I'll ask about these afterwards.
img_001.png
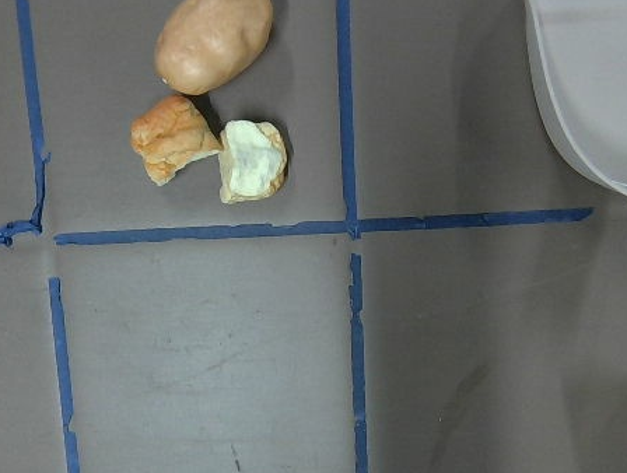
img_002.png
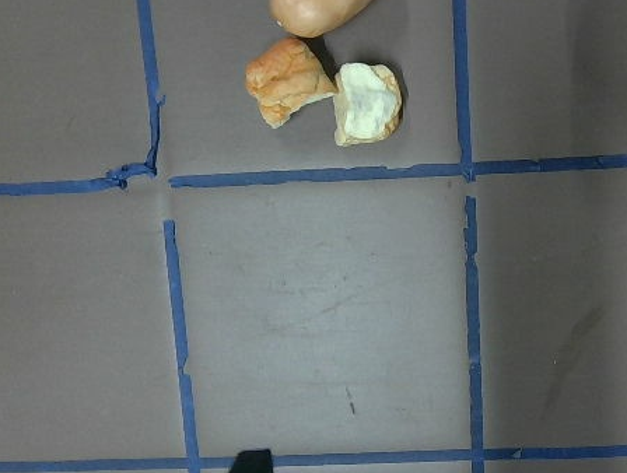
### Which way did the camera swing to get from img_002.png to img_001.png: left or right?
right

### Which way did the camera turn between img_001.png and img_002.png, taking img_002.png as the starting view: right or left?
right

